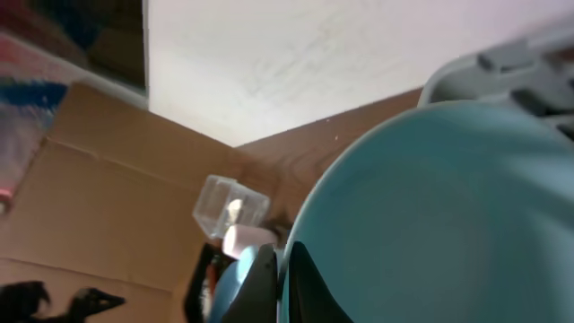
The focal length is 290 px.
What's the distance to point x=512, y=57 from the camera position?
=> 0.183 m.
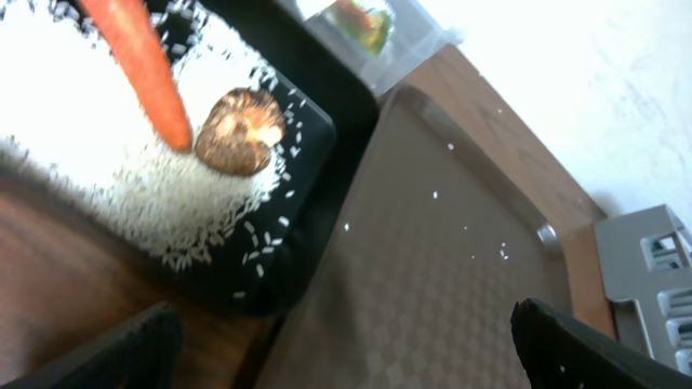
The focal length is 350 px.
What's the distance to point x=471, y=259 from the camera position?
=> 0.321 m.
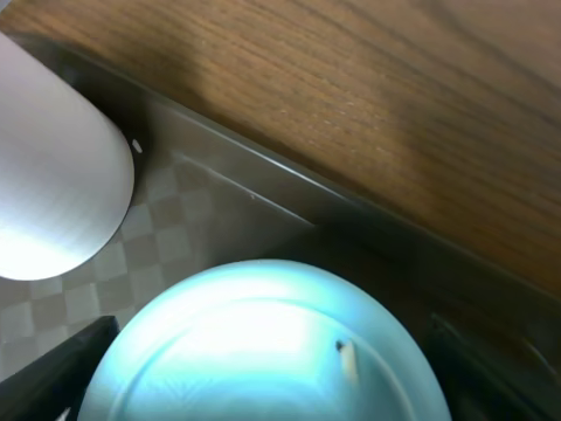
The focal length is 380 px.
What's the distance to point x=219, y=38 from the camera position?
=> 0.171 m.
